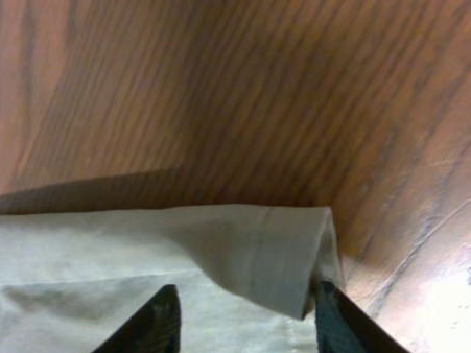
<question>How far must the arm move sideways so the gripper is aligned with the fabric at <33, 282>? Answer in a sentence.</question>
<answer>Relative to the jaws, the side-to-side position of the fabric is 0.105 meters left.</answer>
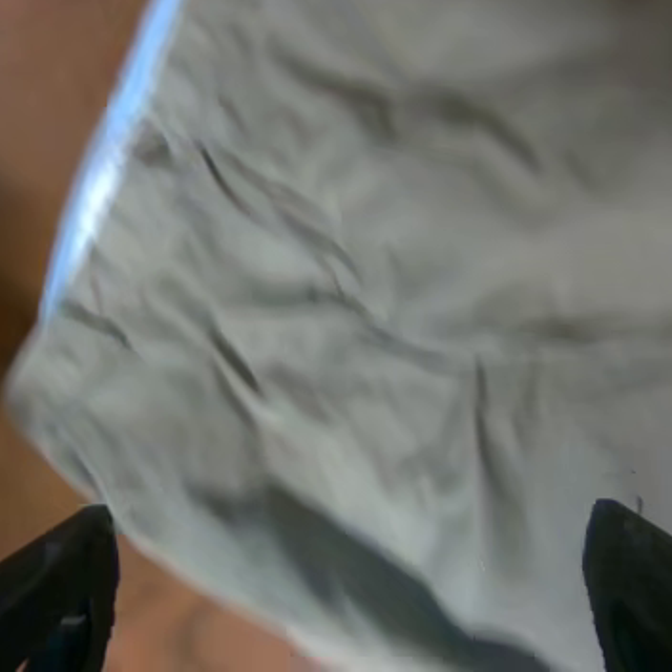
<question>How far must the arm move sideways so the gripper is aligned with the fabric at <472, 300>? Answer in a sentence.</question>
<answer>Relative to the jaws, the side-to-side position of the fabric at <472, 300> is 0.059 meters right.</answer>
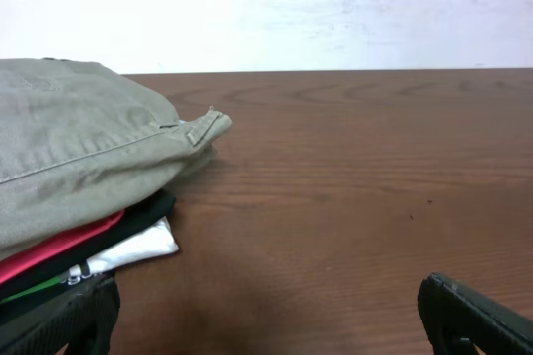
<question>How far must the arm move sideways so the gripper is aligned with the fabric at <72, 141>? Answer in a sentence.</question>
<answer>Relative to the jaws, the side-to-side position of the fabric at <72, 141> is 0.117 meters left.</answer>
